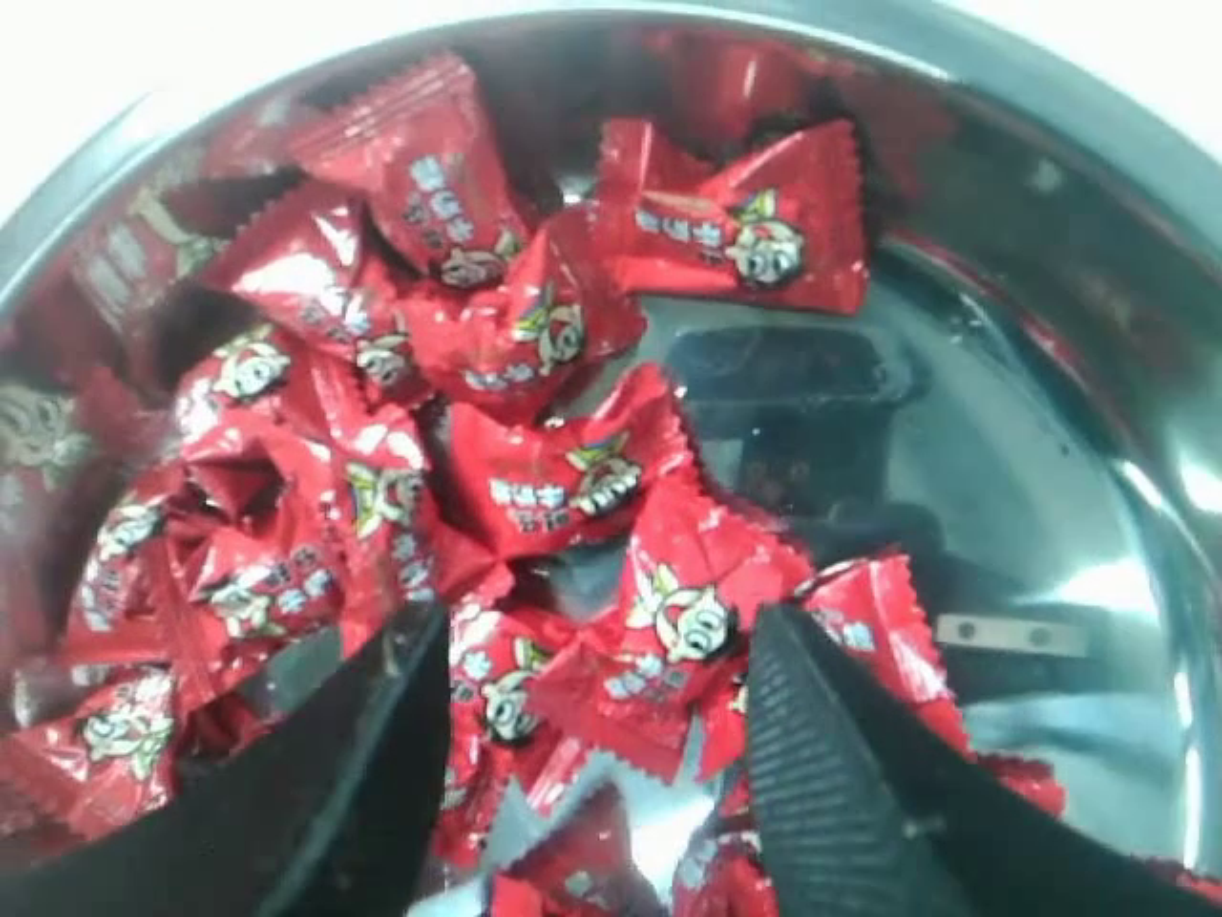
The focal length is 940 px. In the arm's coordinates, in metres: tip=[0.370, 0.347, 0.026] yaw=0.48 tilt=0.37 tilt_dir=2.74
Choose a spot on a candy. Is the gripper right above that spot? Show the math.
Candy: pixel (678, 619)
Where the gripper would land: (634, 624)
Error right in the picture ≈ 0.007 m
Error up in the picture ≈ 0.001 m
Picture right, in the arm's axes = (cos(yaw), sin(yaw)) = (cos(0.48), sin(0.48)) = (0.887, 0.462)
Picture up, in the arm's axes = (-sin(yaw), cos(yaw)) = (-0.462, 0.887)
Move = error right * picture right + error up * picture up = 0.007 * (0.887, 0.462) + 0.001 * (-0.462, 0.887) = (0.006, 0.004) m
Target = tip + move = (0.370, 0.347) + (0.006, 0.004) = (0.376, 0.351) m
Length of the move = sqrt(0.006^2 + 0.004^2) = 0.007 m
Lined up (within 0.02 m)? 0.007 < 0.02, so yes
